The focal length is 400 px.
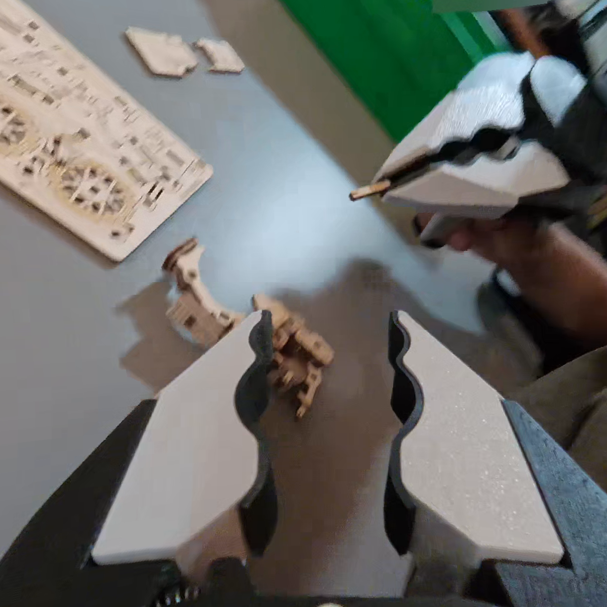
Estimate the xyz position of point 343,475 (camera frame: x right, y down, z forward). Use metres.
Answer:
(0.021, 0.088, 0.194)

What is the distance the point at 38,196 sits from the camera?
176 millimetres

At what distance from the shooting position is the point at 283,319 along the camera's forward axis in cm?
18.6

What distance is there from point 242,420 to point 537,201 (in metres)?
0.17

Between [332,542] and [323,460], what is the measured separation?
1.48 inches

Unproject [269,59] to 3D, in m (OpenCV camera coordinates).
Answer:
(-0.024, -0.190, 0.356)

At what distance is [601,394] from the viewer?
0.803ft

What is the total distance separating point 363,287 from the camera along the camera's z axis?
283 mm

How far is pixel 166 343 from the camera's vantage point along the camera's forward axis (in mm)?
177

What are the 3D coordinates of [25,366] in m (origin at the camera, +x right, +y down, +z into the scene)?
(-0.093, 0.023, 0.144)

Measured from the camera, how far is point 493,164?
0.610ft

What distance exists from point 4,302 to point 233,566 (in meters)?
0.14

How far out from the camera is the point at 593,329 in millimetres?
314

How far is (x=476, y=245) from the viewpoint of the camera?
11.15 inches

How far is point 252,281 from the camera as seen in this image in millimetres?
224
